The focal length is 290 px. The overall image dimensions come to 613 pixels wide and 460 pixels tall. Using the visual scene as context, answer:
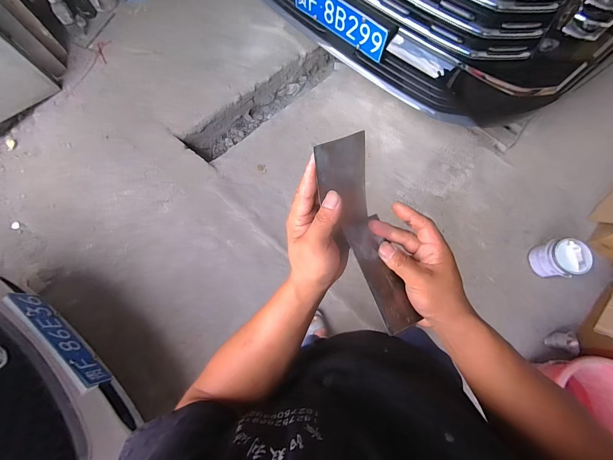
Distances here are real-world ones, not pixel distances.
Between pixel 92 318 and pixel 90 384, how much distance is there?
770 mm

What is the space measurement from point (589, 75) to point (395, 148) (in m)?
0.756

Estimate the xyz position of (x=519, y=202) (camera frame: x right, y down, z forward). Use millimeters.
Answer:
(1101, -142, 1489)

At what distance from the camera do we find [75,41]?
1.678 m

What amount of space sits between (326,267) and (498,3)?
1.003 m

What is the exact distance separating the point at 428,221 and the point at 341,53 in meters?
1.267

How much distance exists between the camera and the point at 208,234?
1.452 meters

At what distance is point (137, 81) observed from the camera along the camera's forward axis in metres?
1.630

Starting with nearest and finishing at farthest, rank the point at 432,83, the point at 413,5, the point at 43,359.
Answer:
the point at 43,359 → the point at 413,5 → the point at 432,83

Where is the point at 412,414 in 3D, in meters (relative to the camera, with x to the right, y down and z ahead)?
(0.097, 0.168, 0.262)

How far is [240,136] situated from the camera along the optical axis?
1839mm

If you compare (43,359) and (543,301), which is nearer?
(43,359)

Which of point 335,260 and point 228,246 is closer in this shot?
point 335,260

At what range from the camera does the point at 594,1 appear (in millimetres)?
850

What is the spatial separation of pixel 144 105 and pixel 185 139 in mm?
297

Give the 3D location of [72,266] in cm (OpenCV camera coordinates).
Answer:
(-117.2, 18.1, 144.3)

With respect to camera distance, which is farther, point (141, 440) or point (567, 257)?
point (567, 257)

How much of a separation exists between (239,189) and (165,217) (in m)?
0.392

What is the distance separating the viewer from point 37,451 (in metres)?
0.688

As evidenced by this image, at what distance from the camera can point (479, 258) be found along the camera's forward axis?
4.571 feet

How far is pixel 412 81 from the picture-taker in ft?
3.875

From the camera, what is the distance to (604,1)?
841 millimetres

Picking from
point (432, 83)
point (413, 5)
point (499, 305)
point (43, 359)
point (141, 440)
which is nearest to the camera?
point (141, 440)
